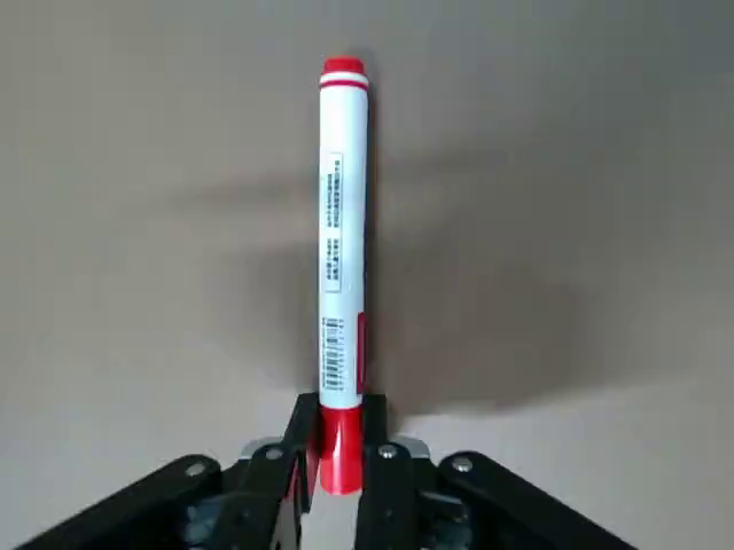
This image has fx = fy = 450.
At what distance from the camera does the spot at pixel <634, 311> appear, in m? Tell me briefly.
About 0.138m from the camera.
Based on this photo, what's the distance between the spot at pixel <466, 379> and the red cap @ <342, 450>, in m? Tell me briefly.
Straight line: 0.047m.
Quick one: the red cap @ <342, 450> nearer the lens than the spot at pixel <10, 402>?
Yes.
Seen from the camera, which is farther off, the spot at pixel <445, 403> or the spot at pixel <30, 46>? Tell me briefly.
The more distant is the spot at pixel <30, 46>.
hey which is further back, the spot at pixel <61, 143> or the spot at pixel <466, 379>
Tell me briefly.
The spot at pixel <61, 143> lies farther out.
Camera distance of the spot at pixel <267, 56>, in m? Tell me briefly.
The spot at pixel <267, 56> sits about 0.159m away.
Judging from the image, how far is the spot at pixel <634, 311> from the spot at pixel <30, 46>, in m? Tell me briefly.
They're about 0.246m apart.
